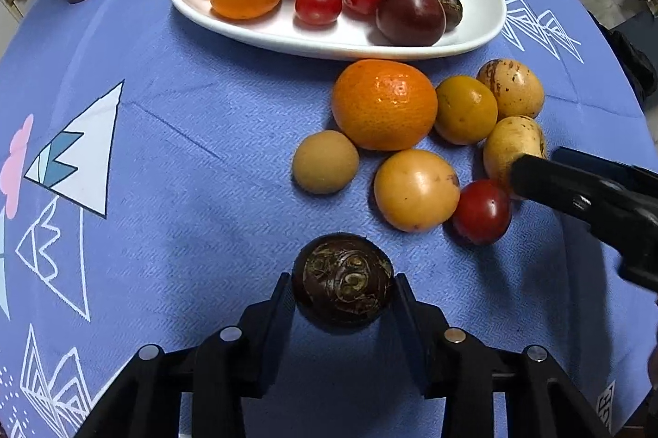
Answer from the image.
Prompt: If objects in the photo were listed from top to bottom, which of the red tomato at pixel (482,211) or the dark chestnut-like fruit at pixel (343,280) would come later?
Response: the dark chestnut-like fruit

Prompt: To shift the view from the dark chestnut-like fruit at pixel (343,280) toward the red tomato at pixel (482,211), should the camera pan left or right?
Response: right

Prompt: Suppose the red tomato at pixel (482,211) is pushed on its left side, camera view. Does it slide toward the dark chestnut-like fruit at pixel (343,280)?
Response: no

